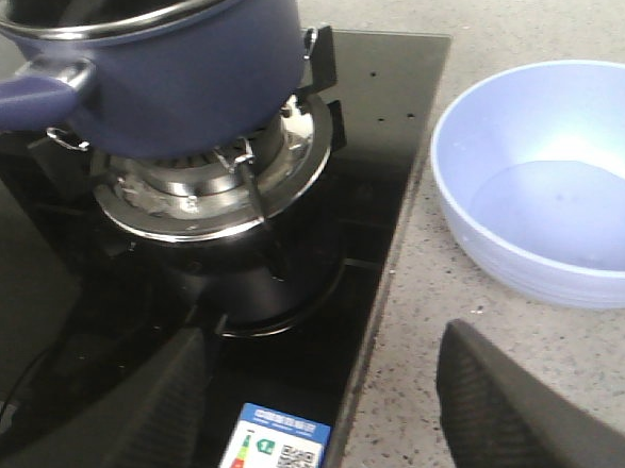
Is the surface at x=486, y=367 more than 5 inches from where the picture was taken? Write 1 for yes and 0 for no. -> 0
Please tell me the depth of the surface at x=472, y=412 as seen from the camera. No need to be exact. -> Around 10 centimeters.
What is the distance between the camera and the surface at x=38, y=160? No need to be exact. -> Around 33 centimeters.
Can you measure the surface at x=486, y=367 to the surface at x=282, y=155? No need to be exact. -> Around 29 centimeters.
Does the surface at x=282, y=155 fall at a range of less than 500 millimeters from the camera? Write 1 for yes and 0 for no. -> 1
